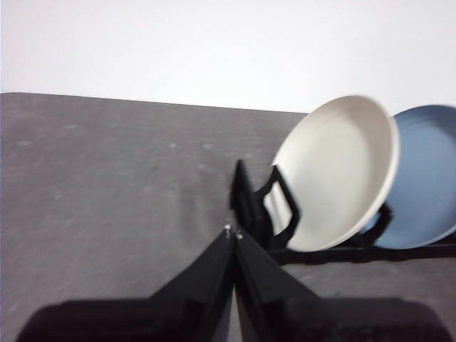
approach-axis distance from the gripper tips to the light blue plate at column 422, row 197 = 259 mm.
the light blue plate offset left or right of the fingertips = Right 239 mm.
